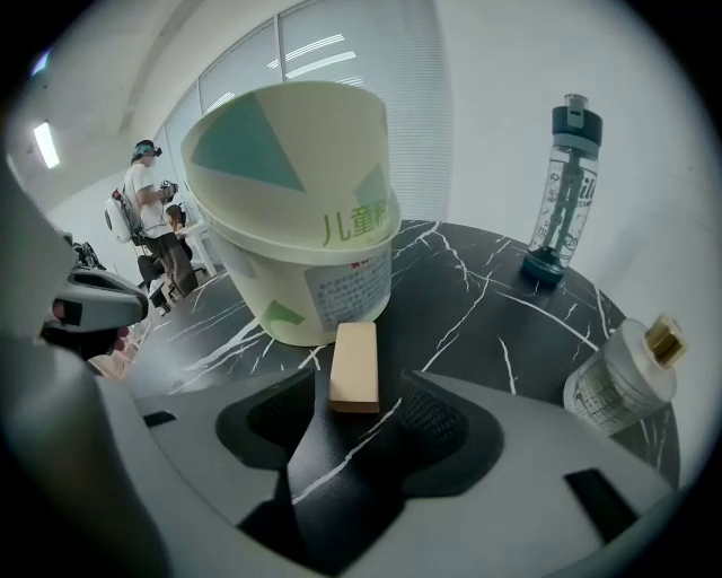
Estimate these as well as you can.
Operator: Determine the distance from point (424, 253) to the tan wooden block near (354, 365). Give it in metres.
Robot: 0.233 m
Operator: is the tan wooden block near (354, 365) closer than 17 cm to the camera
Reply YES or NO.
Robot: YES
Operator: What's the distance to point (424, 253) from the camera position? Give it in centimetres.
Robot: 27.8 cm
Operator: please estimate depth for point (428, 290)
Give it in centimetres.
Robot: 20.2 cm
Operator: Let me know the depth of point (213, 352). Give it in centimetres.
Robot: 15.3 cm
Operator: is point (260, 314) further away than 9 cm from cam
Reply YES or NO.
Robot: YES
